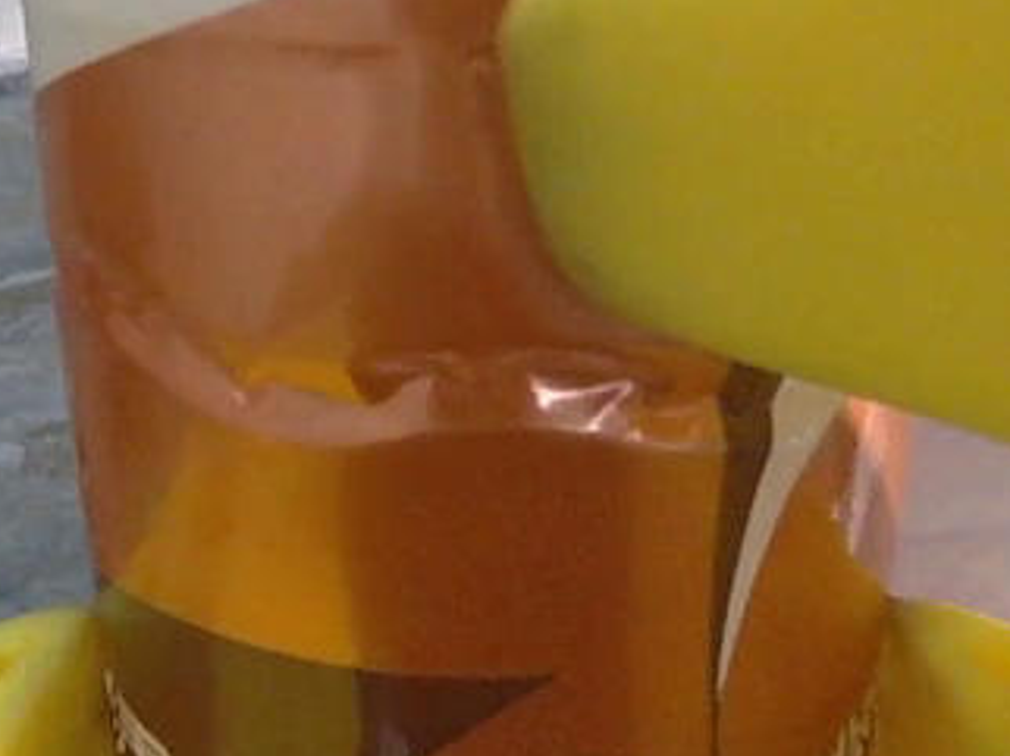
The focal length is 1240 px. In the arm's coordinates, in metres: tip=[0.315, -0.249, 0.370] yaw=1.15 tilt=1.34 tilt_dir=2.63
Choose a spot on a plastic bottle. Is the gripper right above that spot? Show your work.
Plastic bottle: at (453, 406)
Where the gripper would land: (484, 681)
Offset right in the image ≈ -0.015 m
Offset up in the image ≈ -0.006 m, after correcting for the viewing angle (in raw pixels, the point is above the landing spot)
Image right, in the arm's axes = (cos(yaw), sin(yaw)) = (cos(1.15), sin(1.15)) = (0.408, 0.913)
Image up, in the arm's axes = (-sin(yaw), cos(yaw)) = (-0.913, 0.408)
Move = offset right × image right + offset up × image up = -0.015 × (0.408, 0.913) + (-0.006) × (-0.913, 0.408) = (-0.001, -0.016) m
Goal = tip + move = (0.315, -0.249) + (-0.001, -0.016) = (0.314, -0.265) m
Distance to move = √((-0.001)² + (-0.016)²) = 0.016 m
Lined up (within 0.02 m)? 0.016 < 0.02, so yes
